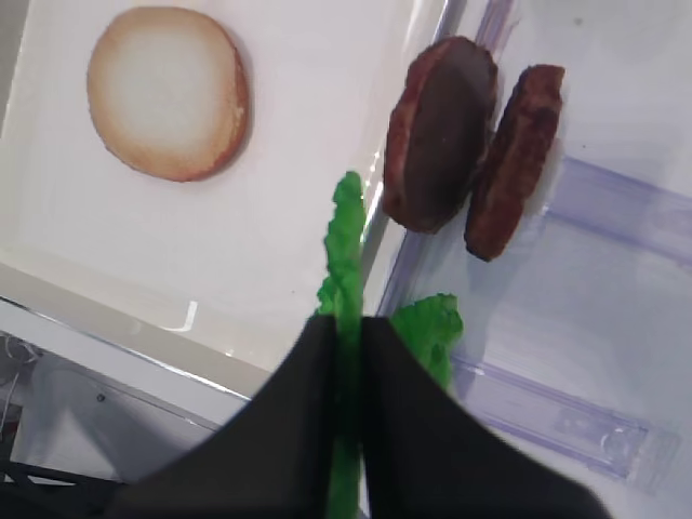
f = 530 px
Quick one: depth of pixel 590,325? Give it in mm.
approx. 294 mm

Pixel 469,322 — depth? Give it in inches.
approx. 12 in

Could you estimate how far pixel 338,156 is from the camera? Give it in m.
approx. 0.30 m

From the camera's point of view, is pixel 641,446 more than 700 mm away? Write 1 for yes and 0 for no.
0

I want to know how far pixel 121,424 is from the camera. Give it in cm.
approx. 61 cm

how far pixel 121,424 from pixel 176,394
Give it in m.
approx. 0.33 m

